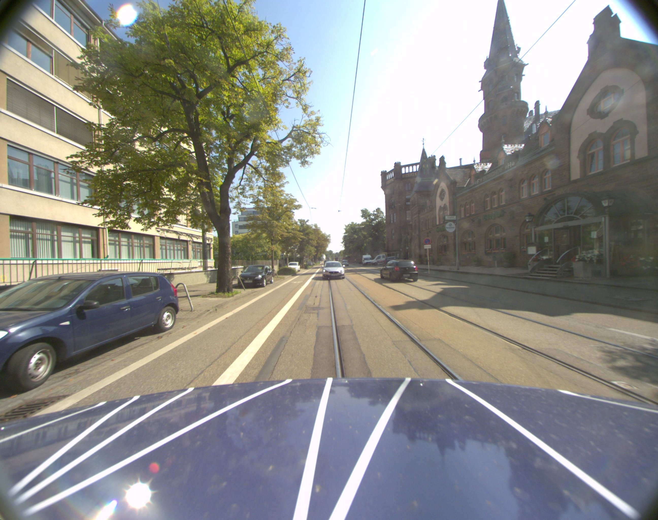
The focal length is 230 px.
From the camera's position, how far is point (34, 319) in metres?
3.45

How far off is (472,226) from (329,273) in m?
16.7

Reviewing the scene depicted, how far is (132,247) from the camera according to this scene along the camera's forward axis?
24.3 metres

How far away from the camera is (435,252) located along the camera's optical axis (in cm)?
3152

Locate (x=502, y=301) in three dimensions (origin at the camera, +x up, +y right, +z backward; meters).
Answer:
(-1.40, 6.21, -8.36)

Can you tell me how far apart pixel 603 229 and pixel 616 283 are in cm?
258

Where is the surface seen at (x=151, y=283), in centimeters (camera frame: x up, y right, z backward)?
(-50, -426, -551)

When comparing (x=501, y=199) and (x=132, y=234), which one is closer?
(x=501, y=199)

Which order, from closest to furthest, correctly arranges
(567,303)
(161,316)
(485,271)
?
(161,316), (567,303), (485,271)

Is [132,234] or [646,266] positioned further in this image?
[132,234]

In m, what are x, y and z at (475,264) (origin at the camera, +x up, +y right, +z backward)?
(-0.17, 14.19, -22.59)

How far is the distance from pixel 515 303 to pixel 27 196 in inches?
1019

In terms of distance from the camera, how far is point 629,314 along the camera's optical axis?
21.4 feet

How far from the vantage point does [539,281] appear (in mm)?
12113

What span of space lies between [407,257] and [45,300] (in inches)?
1966

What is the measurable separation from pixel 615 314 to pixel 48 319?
1300cm

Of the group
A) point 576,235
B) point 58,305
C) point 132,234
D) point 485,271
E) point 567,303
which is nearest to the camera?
point 58,305

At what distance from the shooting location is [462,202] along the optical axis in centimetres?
2556

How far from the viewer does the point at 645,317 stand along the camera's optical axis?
244 inches

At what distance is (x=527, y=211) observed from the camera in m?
17.3

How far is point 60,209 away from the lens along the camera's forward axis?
15.6 meters

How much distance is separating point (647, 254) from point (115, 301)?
61.0 ft

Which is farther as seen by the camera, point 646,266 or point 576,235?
point 576,235
